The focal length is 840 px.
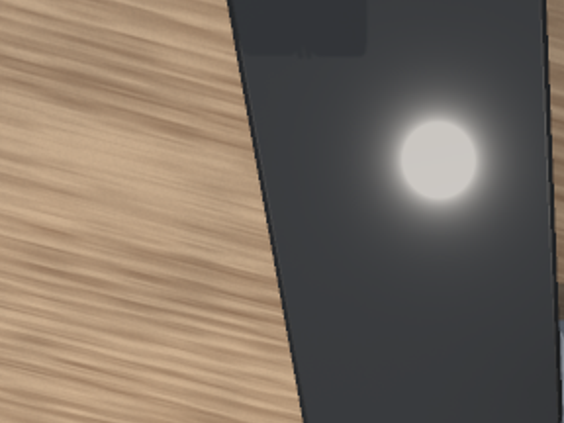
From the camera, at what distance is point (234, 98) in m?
0.220

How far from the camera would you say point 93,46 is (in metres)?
0.219

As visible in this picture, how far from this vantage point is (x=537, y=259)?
22.0cm

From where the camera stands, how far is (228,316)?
245 millimetres

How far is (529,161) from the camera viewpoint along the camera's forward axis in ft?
0.688

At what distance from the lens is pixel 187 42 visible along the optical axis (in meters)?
0.216

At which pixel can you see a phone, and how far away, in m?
[406, 159], 0.213 m
